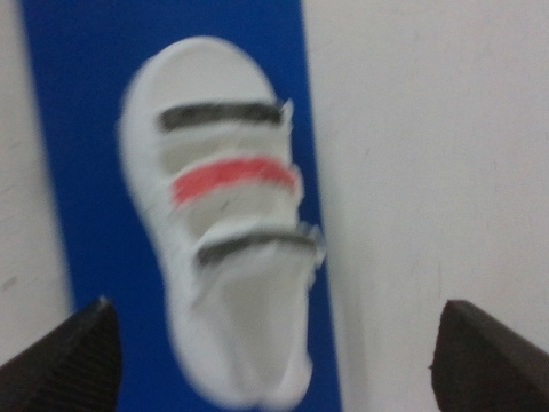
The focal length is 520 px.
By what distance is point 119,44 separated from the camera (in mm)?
179

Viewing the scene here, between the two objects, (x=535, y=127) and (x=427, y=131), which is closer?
(x=427, y=131)

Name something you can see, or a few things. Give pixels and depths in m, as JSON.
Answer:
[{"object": "shoe", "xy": [227, 252], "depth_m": 0.163}, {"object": "mat", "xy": [78, 137], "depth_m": 0.175}]

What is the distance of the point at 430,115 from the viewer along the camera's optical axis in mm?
237

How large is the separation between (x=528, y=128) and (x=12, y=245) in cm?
23.6

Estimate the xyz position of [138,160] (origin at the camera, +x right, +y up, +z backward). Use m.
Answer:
(-0.047, 0.016, -0.176)

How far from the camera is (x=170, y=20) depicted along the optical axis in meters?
0.186

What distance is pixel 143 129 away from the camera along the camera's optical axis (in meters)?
0.173

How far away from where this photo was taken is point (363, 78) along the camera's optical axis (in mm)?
222

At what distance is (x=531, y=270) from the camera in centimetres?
26.7

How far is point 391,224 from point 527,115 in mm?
92

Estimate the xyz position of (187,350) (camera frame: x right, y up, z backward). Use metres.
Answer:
(-0.031, -0.052, -0.183)

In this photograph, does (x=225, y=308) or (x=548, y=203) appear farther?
(x=548, y=203)

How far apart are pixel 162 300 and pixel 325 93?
10.6 centimetres

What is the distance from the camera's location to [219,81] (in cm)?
18.6

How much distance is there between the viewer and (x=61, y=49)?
172 millimetres

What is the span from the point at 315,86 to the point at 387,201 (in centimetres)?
6.0

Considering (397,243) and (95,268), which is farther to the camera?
(397,243)
